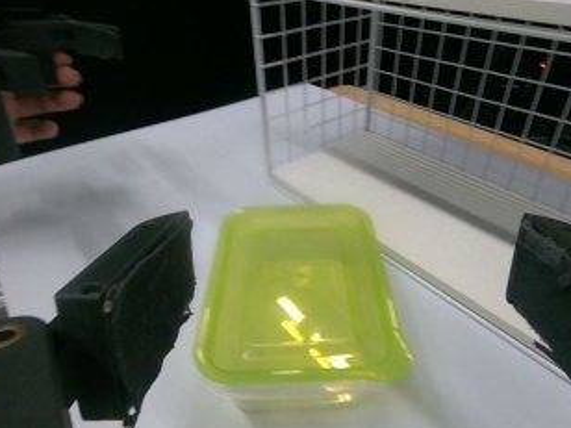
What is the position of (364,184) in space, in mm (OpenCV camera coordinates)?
(80, -30, 402)

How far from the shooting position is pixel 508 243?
0.317 meters

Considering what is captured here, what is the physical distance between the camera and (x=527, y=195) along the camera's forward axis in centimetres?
38.5

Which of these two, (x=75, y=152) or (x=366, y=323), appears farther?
(x=75, y=152)

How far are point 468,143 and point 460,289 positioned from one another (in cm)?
25.6

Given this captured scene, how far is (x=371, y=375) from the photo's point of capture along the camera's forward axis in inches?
7.64

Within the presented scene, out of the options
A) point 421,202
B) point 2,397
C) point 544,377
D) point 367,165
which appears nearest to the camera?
point 2,397

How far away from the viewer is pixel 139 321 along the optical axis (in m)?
0.072

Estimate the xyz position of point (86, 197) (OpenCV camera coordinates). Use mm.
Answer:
(-207, -17, 432)

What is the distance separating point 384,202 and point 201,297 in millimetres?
186

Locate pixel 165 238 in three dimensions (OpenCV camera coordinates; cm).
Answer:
(-2.4, 0.5, 8.2)

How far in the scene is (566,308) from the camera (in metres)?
0.072

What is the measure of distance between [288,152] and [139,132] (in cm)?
22.5

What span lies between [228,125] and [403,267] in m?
0.351

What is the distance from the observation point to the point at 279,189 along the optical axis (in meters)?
0.428

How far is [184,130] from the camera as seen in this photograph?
562mm

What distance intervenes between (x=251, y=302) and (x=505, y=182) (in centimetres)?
29.2

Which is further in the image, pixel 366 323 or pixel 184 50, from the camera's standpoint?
pixel 184 50

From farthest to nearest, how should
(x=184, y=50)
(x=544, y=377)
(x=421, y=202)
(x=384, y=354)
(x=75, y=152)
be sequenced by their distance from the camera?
(x=184, y=50) → (x=75, y=152) → (x=421, y=202) → (x=544, y=377) → (x=384, y=354)

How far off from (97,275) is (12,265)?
0.345 metres

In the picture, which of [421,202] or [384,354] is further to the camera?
[421,202]

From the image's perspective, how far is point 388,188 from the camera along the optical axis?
0.396 m

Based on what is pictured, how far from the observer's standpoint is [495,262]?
30.1 centimetres
